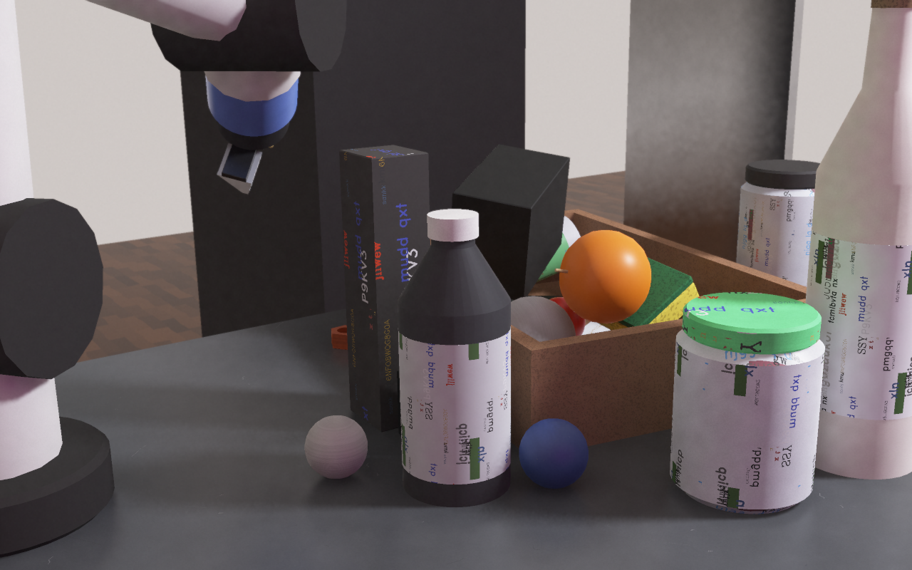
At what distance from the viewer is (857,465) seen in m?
0.64

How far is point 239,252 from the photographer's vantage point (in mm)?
2237

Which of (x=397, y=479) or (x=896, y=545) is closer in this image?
(x=896, y=545)

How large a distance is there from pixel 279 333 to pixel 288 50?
322 millimetres

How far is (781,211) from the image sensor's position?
0.86 meters

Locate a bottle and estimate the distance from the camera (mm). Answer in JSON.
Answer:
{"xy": [454, 370], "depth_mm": 592}

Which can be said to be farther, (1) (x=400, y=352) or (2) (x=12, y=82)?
(1) (x=400, y=352)

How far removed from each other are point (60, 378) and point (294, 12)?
0.37m

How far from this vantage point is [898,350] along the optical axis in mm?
621

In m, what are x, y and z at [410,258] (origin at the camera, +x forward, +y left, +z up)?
(0.704, 0.031, 0.018)

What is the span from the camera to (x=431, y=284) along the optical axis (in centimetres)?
59.2

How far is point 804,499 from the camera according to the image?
2.032 ft

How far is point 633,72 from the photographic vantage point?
2898mm

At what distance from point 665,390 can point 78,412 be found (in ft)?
1.41

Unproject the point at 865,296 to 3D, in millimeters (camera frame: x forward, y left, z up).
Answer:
(616, -244, -7)

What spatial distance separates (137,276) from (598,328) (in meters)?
3.90

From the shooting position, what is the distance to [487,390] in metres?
0.60

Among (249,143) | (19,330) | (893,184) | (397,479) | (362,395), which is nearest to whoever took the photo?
(19,330)
